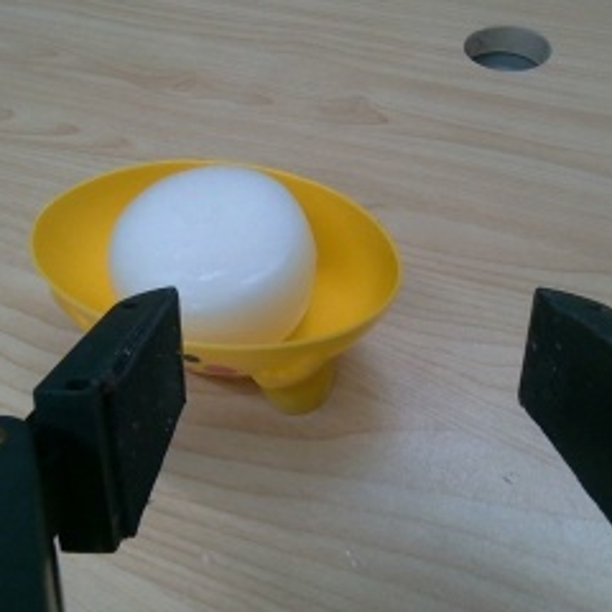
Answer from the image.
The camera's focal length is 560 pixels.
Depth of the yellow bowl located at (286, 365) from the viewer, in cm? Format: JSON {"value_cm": 16}
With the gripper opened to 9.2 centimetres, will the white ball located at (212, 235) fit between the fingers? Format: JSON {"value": true}
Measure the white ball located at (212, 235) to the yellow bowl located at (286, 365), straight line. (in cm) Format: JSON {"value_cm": 4}
